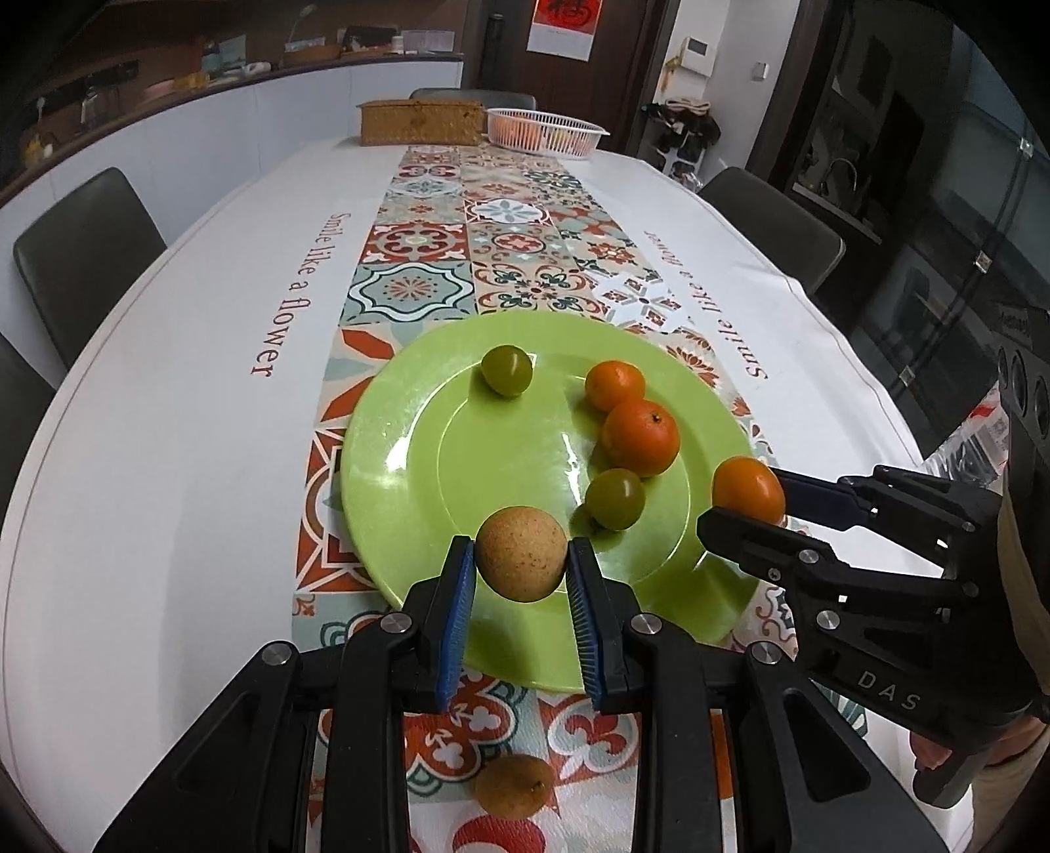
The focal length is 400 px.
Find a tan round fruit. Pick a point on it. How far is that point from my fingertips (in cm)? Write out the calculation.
Where the fingertips would meet: pixel (519, 551), depth ≈ 13.1 cm
Tan round fruit: pixel (519, 546), depth ≈ 10.1 cm
Ahead = object depth − fingertip depth = 10.1 − 13.1 = -3.0 cm
Right of the fingertips ≈ 0.0 cm
Down from the fingertips ≈ -0.9 cm
Straight-line distance = √(ahead² + right² + down²) = √((-3.0)² + 0.0² + (-0.9)²) = 3.1 cm
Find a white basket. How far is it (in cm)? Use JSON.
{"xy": [530, 131], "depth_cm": 61.6}
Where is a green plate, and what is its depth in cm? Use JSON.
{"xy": [435, 451], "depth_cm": 19.2}
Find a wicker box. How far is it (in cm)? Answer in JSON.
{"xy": [388, 123], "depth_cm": 58.2}
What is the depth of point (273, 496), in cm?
17.2
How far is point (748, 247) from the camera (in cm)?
53.0
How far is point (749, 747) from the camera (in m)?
0.046
